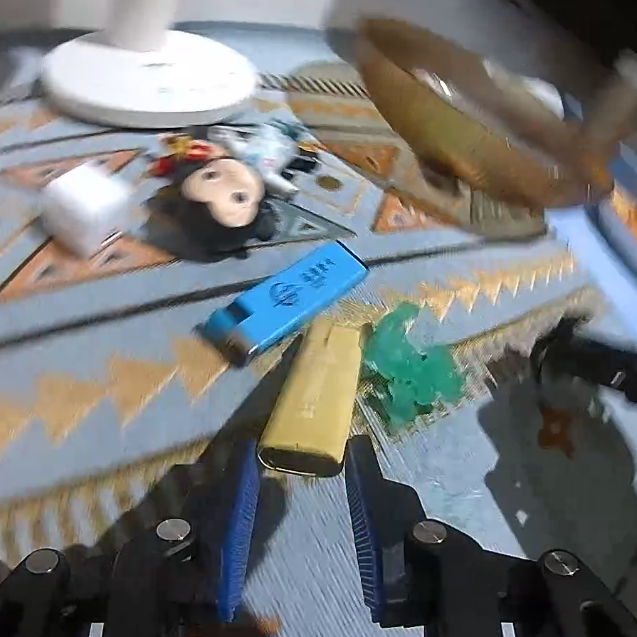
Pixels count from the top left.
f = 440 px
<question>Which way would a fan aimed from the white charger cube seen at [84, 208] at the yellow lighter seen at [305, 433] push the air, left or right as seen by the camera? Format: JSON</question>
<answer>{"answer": "right"}</answer>
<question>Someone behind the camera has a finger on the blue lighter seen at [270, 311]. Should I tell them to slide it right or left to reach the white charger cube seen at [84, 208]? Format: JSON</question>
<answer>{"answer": "left"}</answer>
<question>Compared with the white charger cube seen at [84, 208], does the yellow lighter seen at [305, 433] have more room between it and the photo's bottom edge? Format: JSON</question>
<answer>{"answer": "no"}</answer>
